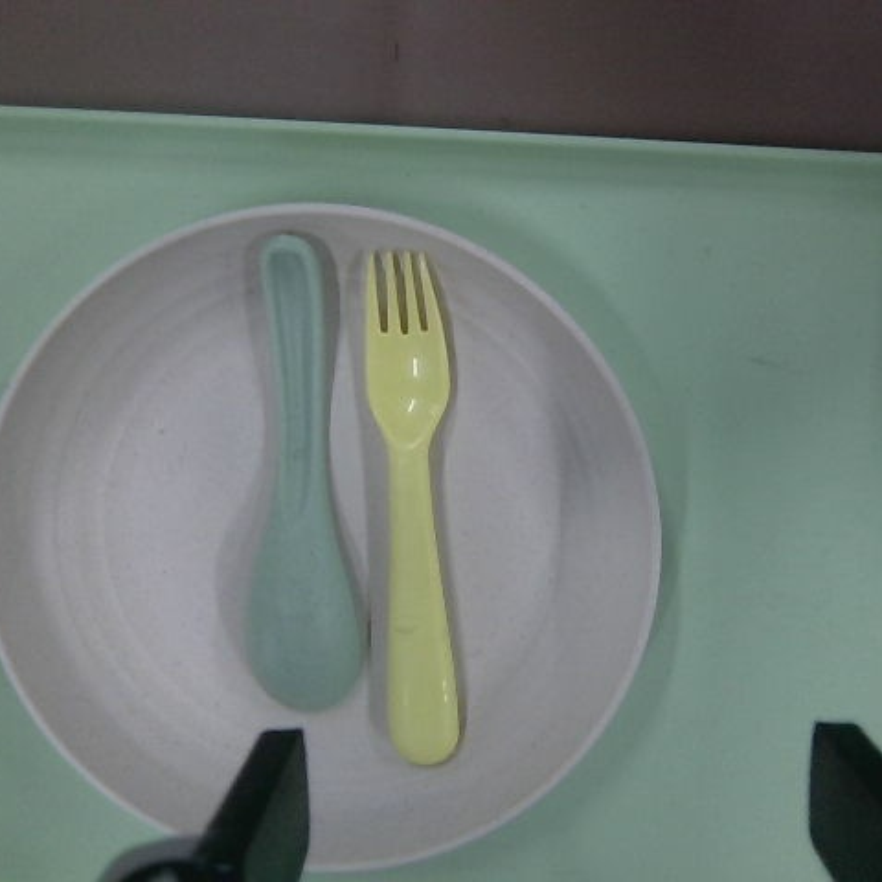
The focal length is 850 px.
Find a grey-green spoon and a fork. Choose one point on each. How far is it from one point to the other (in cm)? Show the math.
Grey-green spoon: pixel (305, 634), depth ≈ 27.3 cm
Fork: pixel (407, 372), depth ≈ 25.5 cm
Gap across the image ≈ 9.0 cm
Depth gap = 27.3 − 25.5 = 1.8 cm
Straight-line distance = √(gap across the image² + depth gap²) = √(9.0² + 1.8²) = 9.2 cm
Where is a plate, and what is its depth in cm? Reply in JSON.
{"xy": [129, 463], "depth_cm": 26.6}
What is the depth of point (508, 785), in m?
0.267
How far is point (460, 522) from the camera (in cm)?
27.2
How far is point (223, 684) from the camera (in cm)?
27.9
